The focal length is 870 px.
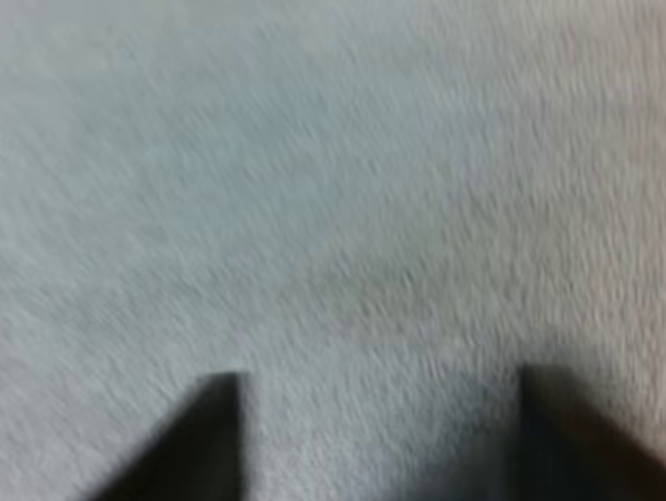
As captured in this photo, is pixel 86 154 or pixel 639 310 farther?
pixel 86 154

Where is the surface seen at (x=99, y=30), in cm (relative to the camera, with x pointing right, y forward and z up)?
(-8.7, 32.4, 8.2)

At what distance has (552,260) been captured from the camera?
27.0 cm

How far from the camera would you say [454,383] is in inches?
10.46

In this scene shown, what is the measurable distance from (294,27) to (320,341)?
0.371 ft

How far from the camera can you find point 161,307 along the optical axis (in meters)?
0.290

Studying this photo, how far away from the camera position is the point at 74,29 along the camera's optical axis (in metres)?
0.326

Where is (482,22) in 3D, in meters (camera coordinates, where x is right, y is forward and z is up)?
(0.051, 0.295, 0.078)

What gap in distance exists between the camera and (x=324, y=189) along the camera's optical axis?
29.0cm

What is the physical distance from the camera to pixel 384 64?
11.74 inches

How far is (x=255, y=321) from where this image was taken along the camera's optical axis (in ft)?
0.927

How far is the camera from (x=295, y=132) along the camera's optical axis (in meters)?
0.298

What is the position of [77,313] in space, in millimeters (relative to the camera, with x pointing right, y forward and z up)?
(-86, 295, -21)

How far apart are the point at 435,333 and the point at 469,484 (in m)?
0.046

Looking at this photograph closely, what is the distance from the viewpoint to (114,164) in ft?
1.010

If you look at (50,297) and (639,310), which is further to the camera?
(50,297)

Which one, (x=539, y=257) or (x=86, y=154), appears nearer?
(x=539, y=257)

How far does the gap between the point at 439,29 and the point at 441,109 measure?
0.097 ft

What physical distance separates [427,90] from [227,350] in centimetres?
10.9

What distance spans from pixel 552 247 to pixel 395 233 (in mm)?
49

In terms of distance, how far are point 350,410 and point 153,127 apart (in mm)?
122
